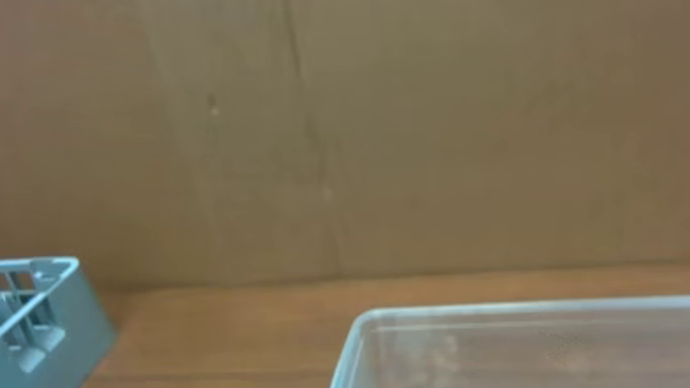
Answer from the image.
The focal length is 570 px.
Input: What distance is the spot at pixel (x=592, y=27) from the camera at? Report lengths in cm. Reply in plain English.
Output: Along the camera's viewing axis, the spot at pixel (x=592, y=27) is 52.2 centimetres out.
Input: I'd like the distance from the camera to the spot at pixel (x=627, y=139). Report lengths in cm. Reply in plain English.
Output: The camera is separated from the spot at pixel (x=627, y=139) by 56.2 centimetres.
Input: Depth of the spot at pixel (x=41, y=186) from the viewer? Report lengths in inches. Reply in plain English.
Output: The spot at pixel (x=41, y=186) appears at a camera distance of 27.7 inches.
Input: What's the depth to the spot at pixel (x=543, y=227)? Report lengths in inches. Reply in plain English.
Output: The spot at pixel (x=543, y=227) is at a depth of 24.4 inches.
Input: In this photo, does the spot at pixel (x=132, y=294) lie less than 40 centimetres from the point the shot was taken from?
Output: nope
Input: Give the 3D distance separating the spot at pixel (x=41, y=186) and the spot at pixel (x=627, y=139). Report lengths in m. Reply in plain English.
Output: Measured in 3D, the distance from the spot at pixel (x=41, y=186) to the spot at pixel (x=627, y=139) is 0.668 metres.
